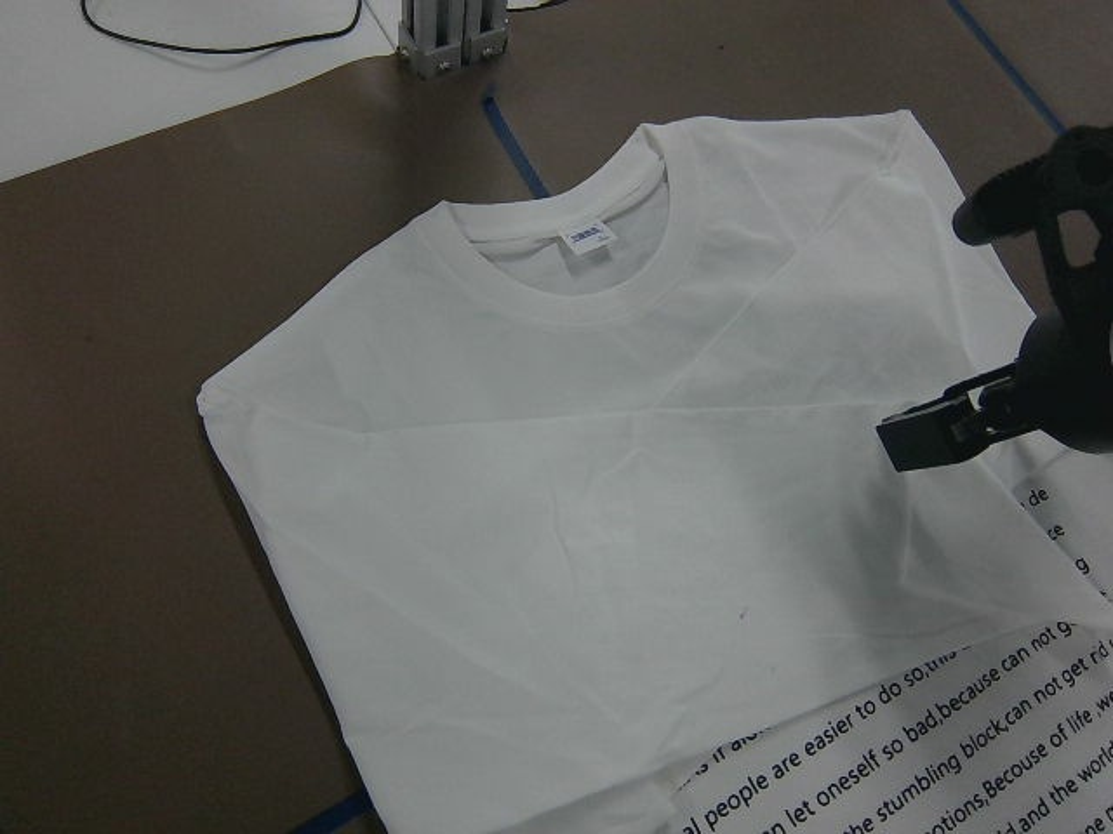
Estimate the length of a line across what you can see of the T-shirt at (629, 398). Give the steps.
Actual span ~ 33.8 cm
Opposite edges: (541, 201), (775, 722)
Span in pixels = sqrt((775 - 541)**2 + (722 - 201)**2) = 571 px
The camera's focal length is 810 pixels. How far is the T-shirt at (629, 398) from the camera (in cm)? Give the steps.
Distance from the camera = focal length * actual span / span in pixels = 810 * 33.8 / 571 = 47.9 cm
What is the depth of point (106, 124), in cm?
60.8
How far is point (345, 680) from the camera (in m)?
0.401
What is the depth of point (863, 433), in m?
0.495
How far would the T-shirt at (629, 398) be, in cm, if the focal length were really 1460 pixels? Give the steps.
Distance from the camera = focal length * actual span / span in pixels = 1460 * 33.8 / 571 = 86.4 cm
